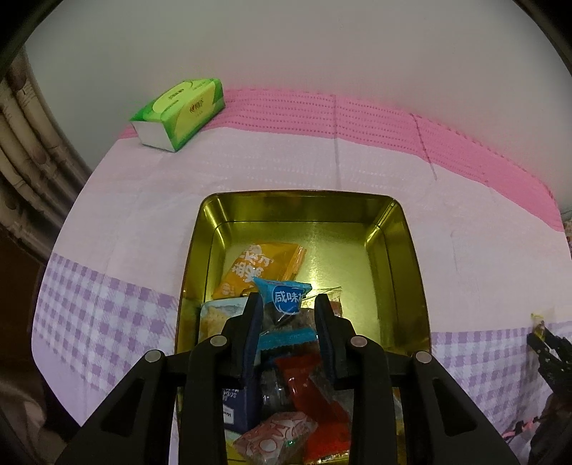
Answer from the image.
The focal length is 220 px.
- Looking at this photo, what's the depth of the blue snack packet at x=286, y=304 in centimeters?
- 13.7 cm
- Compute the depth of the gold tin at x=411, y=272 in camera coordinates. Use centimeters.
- 15.7 cm
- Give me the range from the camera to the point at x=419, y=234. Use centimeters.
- 21.7 cm
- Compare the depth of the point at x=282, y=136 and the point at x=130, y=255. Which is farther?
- The point at x=282, y=136
